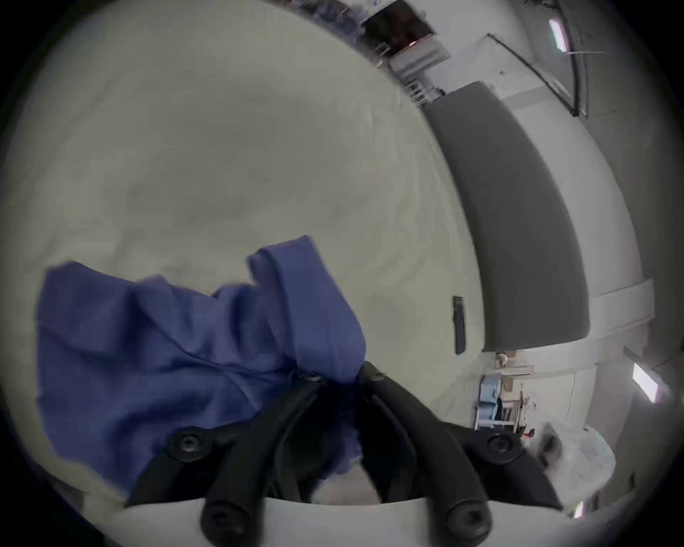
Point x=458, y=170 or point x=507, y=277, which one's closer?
Point x=507, y=277.
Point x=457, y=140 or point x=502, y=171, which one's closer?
Point x=502, y=171.
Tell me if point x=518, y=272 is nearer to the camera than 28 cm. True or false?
False.
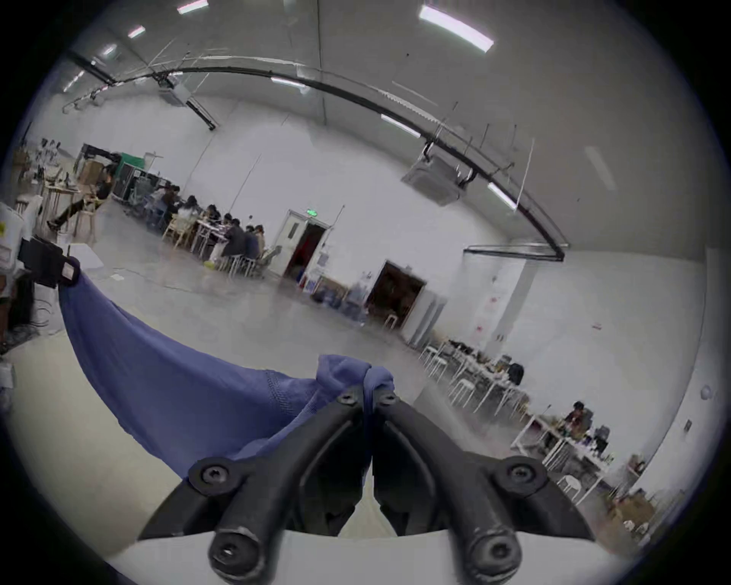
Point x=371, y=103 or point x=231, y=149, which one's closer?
Point x=371, y=103.
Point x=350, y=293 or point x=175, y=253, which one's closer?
Point x=175, y=253.
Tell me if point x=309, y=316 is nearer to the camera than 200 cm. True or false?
False.
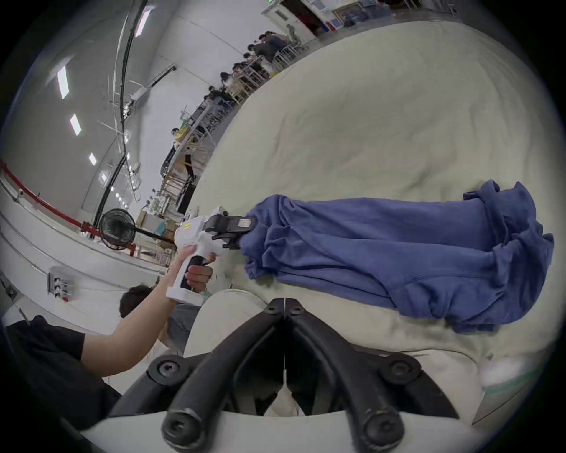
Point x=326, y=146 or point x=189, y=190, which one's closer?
Point x=326, y=146.
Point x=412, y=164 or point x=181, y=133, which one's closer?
Point x=412, y=164.
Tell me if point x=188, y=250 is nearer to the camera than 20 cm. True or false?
False.
